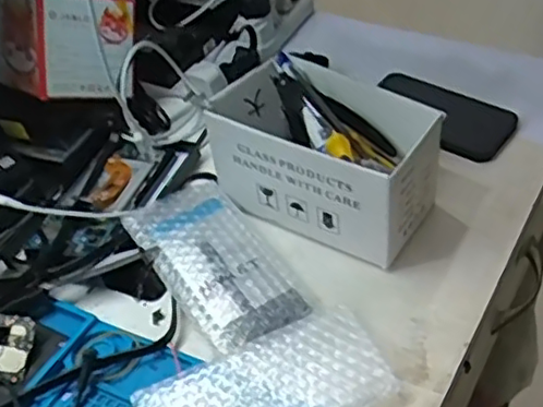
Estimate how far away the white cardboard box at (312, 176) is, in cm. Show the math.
Opposite edges: (204, 111), (434, 204)
Actual size ~ 21.3 cm
Size in pixels = sqrt((434 - 204)**2 + (204 - 111)**2) = 248 px
Focal length ~ 660 px
Depth = focal length * actual size / size in pixels = 660 * 21.3 / 248 = 56.7 cm
